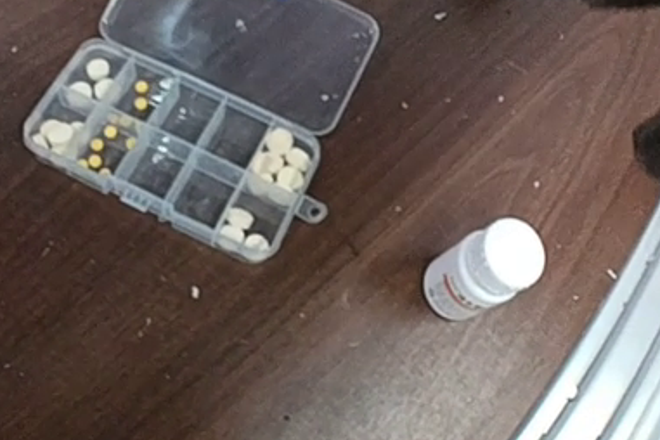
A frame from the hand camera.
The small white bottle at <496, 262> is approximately 30 mm in width.
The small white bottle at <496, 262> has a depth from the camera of 218 mm.
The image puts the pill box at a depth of 274 mm.
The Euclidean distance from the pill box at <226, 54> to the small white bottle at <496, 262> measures 159 mm.
